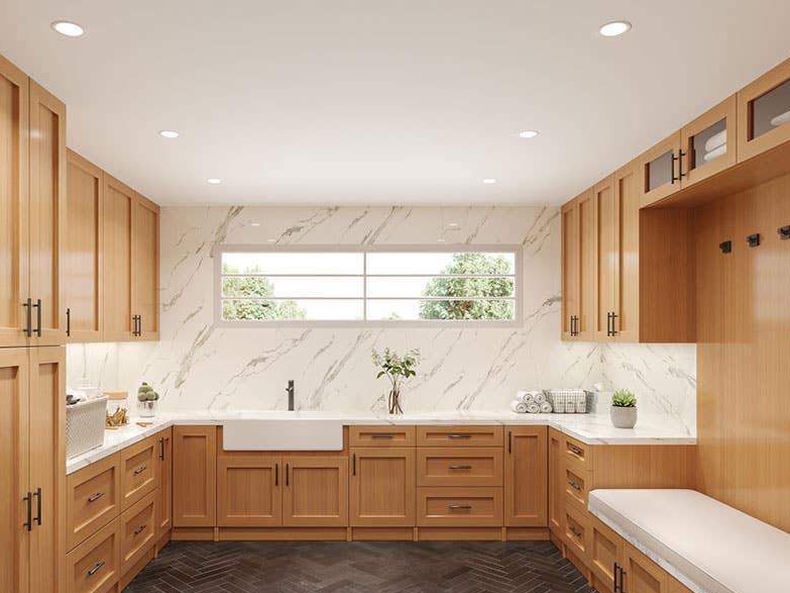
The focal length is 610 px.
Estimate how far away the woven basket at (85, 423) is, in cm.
309.2
